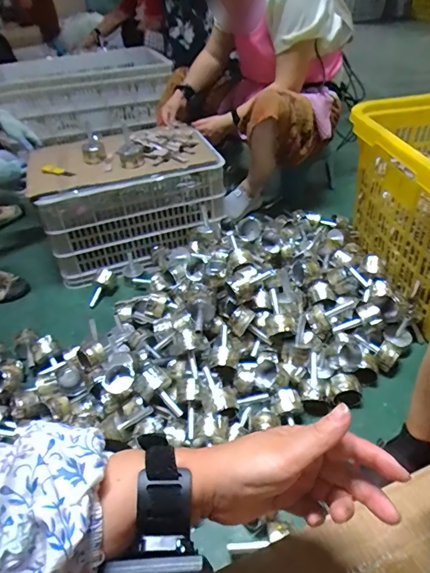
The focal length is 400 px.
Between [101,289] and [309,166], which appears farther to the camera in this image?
[309,166]

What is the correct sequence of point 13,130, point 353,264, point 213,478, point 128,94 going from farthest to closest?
point 128,94 > point 13,130 > point 353,264 > point 213,478

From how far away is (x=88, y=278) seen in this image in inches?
45.65

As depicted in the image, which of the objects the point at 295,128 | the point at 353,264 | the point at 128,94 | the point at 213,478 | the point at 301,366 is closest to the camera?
the point at 213,478

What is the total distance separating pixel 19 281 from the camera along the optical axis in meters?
1.198

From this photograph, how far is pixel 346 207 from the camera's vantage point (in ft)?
5.052

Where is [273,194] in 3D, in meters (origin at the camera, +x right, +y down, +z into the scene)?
(0.226, -0.354, 1.526)

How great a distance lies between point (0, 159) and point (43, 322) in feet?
1.560

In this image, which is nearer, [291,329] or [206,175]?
[291,329]

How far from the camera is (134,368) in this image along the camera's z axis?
2.763 ft

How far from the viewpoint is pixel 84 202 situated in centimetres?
102.7

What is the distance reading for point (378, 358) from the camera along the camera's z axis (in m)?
0.845

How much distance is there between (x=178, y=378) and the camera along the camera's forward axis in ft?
2.645

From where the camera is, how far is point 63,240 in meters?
1.110

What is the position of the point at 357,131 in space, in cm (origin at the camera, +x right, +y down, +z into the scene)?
(34.9, -37.9, 97.3)

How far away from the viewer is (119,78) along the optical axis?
64.63 inches

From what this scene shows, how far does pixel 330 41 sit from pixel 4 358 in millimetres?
1226

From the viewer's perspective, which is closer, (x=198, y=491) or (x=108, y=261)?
(x=198, y=491)

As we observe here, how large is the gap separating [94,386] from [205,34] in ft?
4.431

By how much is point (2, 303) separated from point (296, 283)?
855 mm

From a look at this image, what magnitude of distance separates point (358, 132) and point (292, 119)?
0.633 ft

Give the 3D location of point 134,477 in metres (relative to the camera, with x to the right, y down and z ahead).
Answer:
(-0.055, 0.130, 0.270)

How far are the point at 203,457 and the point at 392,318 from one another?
0.715m
